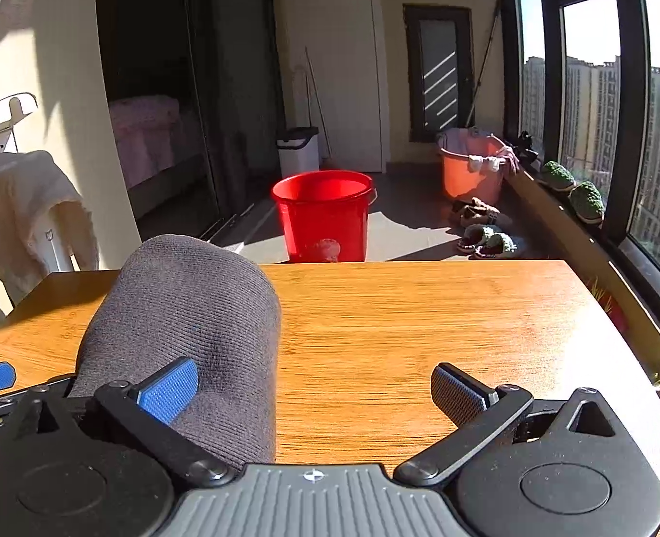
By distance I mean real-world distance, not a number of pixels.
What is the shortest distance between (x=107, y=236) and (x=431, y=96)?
6.911 ft

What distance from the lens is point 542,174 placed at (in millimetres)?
1440

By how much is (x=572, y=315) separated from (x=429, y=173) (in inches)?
85.28

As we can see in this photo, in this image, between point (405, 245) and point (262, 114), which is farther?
point (262, 114)

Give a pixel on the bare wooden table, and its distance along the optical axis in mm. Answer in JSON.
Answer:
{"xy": [431, 328], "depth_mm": 244}

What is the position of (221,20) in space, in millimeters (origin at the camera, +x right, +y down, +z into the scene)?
(-495, -1182, 1355)

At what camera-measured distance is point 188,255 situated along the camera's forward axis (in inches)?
7.23

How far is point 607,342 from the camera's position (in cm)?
20.9

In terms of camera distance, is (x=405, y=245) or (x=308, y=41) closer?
(x=405, y=245)

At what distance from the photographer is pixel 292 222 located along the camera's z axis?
44.99 inches

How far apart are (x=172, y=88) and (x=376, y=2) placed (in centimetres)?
137.1

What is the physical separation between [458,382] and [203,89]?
5.563ft

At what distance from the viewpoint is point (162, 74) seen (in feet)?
5.074

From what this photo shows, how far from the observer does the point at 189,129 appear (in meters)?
2.042

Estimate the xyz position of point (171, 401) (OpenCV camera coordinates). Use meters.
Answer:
(-0.050, 0.042, 0.100)

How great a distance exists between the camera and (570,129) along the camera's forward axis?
1.322 metres

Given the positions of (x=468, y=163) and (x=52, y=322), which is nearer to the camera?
(x=52, y=322)

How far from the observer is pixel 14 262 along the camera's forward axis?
328 millimetres

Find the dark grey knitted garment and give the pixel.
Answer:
[195,332]
